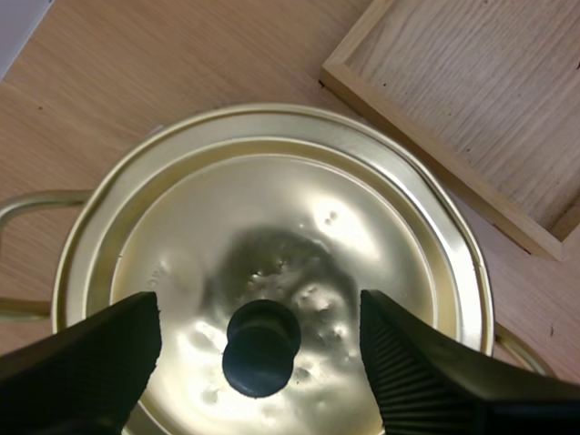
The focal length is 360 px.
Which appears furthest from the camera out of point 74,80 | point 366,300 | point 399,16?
point 74,80

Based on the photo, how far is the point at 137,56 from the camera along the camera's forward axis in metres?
0.204

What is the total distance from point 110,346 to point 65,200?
0.253 feet

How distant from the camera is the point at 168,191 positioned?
14.1 centimetres

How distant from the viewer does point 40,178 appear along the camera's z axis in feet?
0.700

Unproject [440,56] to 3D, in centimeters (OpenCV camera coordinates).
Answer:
(8.1, -8.7, 18.8)

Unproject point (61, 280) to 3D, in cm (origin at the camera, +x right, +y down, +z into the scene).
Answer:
(-9.1, 2.5, 14.2)

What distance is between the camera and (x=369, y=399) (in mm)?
142

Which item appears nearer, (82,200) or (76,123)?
(82,200)

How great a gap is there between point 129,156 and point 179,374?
0.090 m

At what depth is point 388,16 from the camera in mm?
186

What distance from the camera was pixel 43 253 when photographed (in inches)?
8.60

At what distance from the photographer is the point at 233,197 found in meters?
0.139

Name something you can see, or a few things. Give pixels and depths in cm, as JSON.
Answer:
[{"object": "round golden metal pot lid", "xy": [372, 236], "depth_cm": 13.7}]

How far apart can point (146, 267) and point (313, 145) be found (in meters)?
0.083

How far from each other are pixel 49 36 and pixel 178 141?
143 mm

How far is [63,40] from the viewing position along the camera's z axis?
20.5cm

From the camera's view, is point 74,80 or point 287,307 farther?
point 74,80
